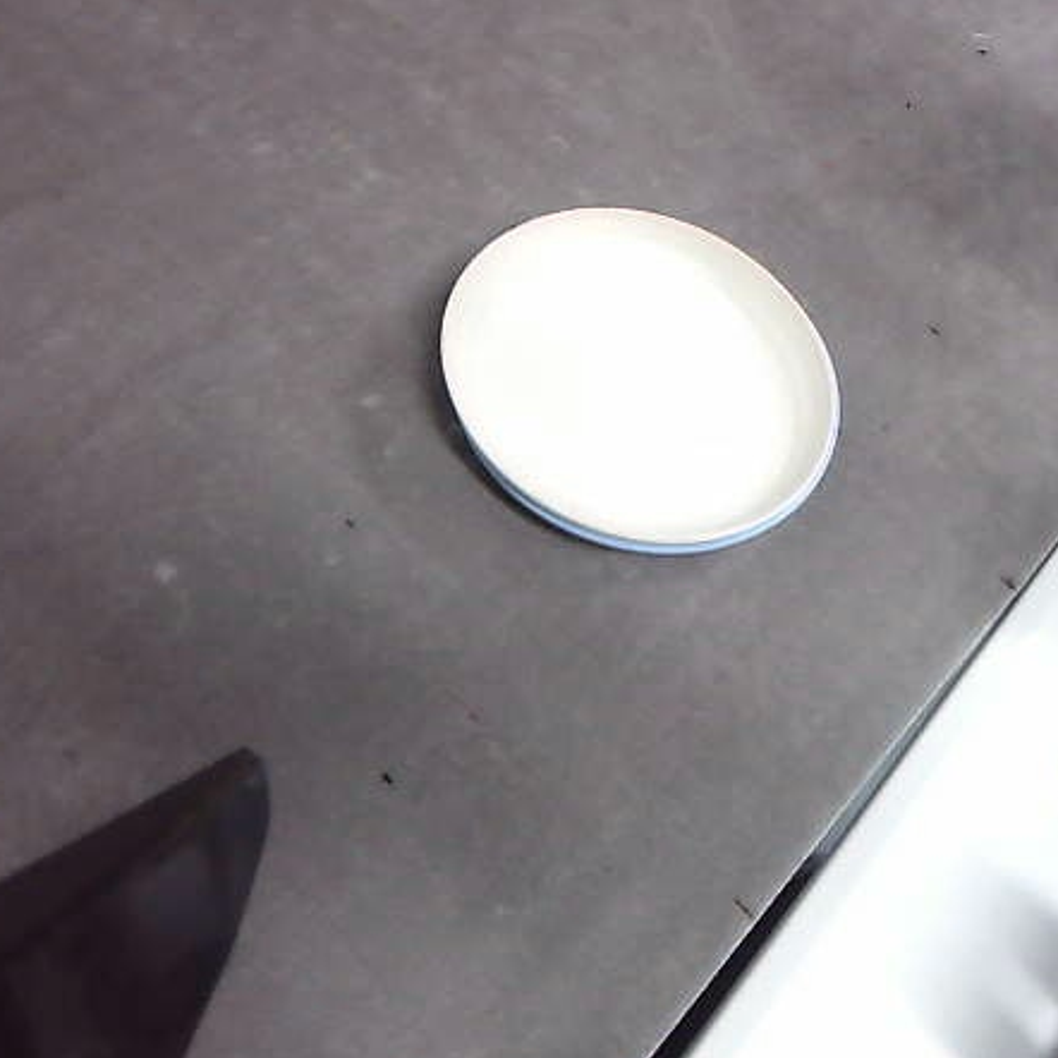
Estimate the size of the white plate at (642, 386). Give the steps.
Physical size ≈ 20.2 cm
Edges: (446, 317), (832, 446)
Size in the image = √((832 - 446)² + (446 - 317)²) = 407 px
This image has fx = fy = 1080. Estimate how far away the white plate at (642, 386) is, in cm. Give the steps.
Depth = focal length · physical size / size in the image = 1080 · 20.2 / 407 = 53.6 cm
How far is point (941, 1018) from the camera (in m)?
0.45
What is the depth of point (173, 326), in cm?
53.9
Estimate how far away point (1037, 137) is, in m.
0.74
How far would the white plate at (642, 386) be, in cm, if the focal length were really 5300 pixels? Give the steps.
Depth = focal length · physical size / size in the image = 5300 · 20.2 / 407 = 263.0 cm
